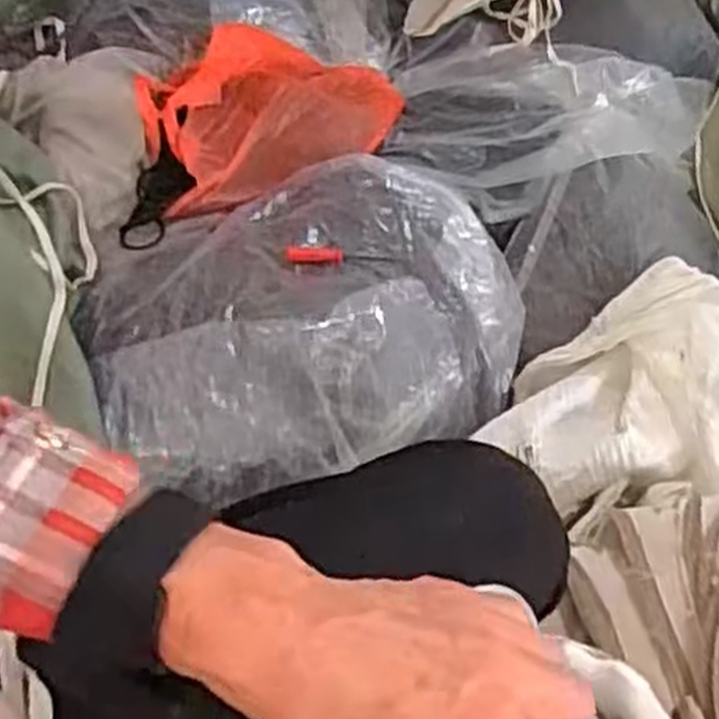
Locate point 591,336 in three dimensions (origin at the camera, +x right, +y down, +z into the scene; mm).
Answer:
(209, -22, 836)

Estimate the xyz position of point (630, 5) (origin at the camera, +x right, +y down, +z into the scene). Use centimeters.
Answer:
(33.3, -43.2, 106.7)

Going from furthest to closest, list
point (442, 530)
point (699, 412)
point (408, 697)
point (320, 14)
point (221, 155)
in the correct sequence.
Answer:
point (320, 14) > point (221, 155) > point (699, 412) > point (442, 530) > point (408, 697)

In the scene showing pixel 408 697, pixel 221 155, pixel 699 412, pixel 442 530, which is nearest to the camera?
pixel 408 697

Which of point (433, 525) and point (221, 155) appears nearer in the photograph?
point (433, 525)

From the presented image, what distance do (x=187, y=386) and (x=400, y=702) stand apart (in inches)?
18.47

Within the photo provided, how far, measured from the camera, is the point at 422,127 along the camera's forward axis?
0.988m

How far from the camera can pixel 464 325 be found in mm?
821

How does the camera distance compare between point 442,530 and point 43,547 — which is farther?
point 442,530

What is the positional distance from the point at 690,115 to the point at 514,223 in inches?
11.64

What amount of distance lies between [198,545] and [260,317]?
1.467 feet

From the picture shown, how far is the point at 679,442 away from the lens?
31.34 inches

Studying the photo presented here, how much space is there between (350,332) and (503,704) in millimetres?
472

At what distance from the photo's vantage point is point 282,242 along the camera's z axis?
0.849m

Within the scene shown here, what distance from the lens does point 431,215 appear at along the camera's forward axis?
0.859 metres

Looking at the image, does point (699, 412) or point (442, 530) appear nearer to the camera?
point (442, 530)

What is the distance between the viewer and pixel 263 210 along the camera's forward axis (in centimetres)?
88.6

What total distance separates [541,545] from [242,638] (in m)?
0.192

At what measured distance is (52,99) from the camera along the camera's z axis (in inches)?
37.03

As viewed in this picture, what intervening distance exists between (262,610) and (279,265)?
50.7cm

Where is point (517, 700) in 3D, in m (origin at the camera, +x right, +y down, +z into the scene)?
(0.053, 0.107, 0.327)

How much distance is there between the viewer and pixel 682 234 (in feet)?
3.127

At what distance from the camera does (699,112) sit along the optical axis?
3.446ft
